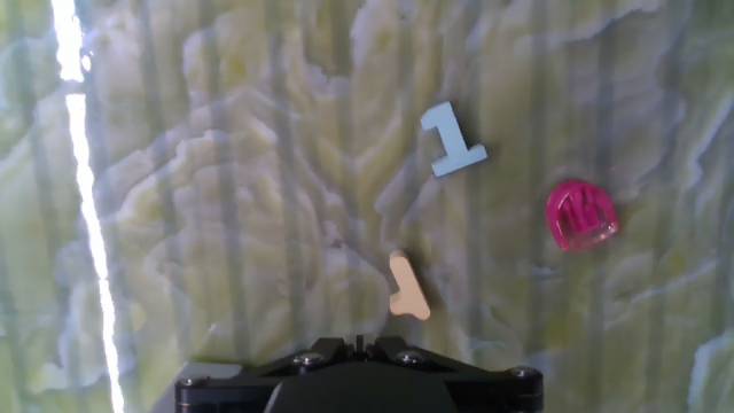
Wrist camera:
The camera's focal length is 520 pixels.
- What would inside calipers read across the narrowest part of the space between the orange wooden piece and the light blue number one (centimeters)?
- 5.3 cm
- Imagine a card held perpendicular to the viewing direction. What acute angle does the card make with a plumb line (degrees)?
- 76 deg
